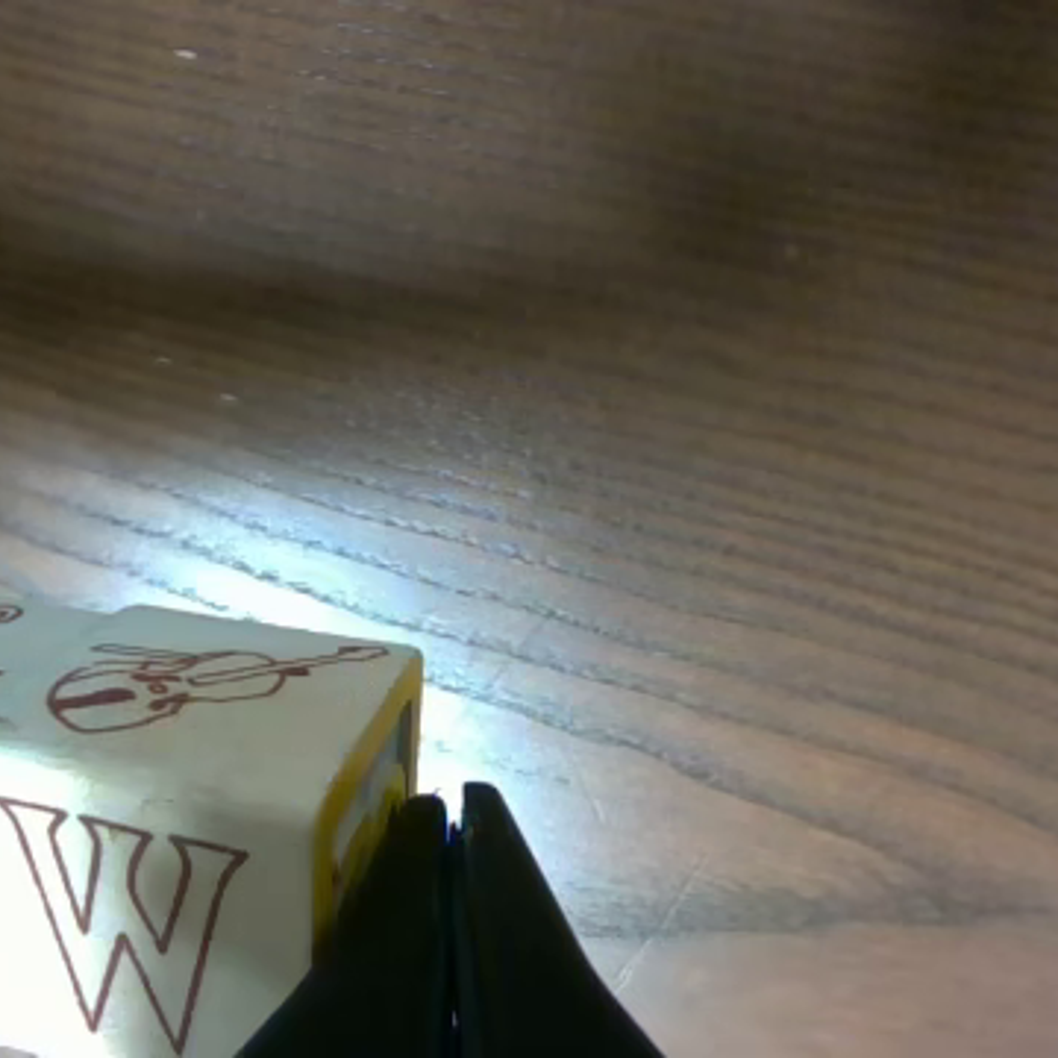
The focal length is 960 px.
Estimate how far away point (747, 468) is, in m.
0.164
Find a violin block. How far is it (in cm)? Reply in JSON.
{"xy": [180, 789], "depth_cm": 7.7}
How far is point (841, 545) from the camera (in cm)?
16.4
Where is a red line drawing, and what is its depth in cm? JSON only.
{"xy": [95, 703], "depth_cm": 8.8}
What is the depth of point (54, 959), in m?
0.083
